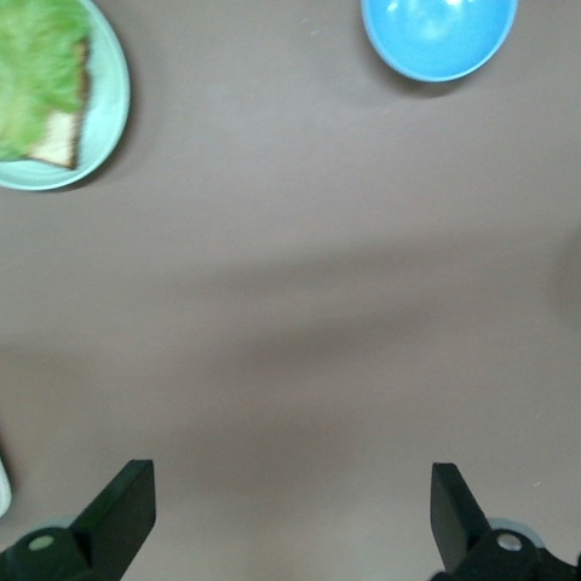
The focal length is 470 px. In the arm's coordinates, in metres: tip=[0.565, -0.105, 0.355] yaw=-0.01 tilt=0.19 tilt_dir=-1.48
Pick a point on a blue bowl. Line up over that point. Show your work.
Blue bowl: at (435, 41)
Going straight down, the gripper lands at: (307, 262)
Error right in the image ≈ 0.131 m
Error up in the image ≈ 0.215 m
Image right, in the arm's axes = (cos(yaw), sin(yaw)) = (cos(-0.01), sin(-0.01)) = (1.000, -0.010)
Image up, in the arm's axes = (-sin(yaw), cos(yaw)) = (0.010, 1.000)
Move = error right × image right + error up × image up = 0.131 × (1.000, -0.010) + 0.215 × (0.010, 1.000) = (0.133, 0.214) m
Goal = tip + move = (0.565, -0.105) + (0.133, 0.214) = (0.698, 0.109) m
Distance to move = √(0.133² + 0.214²) = 0.252 m
Already lined up (within 0.02 m)? 0.252 ≥ 0.02, so no
